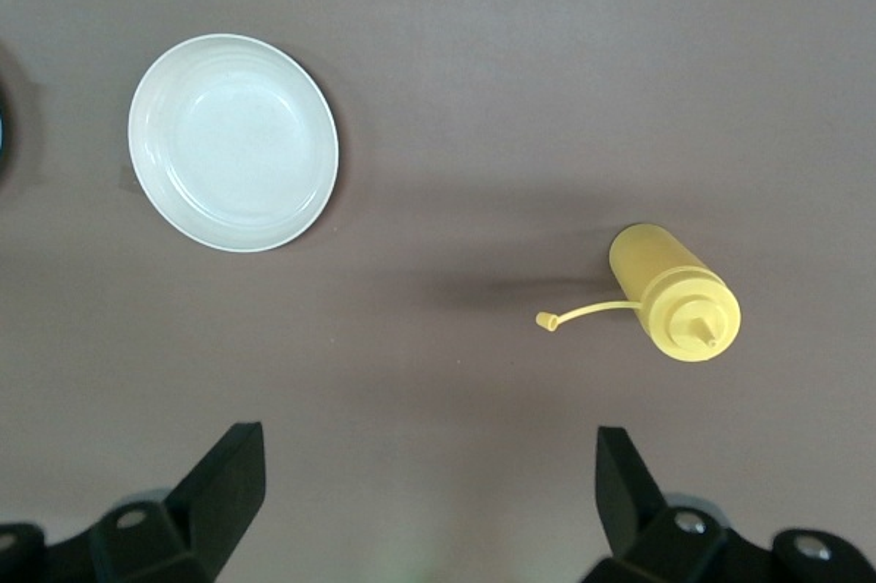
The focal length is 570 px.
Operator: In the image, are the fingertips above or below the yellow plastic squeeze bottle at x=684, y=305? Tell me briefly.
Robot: In the image, the fingertips are below the yellow plastic squeeze bottle at x=684, y=305.
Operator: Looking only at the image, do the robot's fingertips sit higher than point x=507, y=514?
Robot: Yes.
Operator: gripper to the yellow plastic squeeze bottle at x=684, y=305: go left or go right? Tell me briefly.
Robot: Looks like right.
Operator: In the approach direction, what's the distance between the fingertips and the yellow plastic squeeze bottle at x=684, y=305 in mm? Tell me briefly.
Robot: Approx. 209 millimetres.
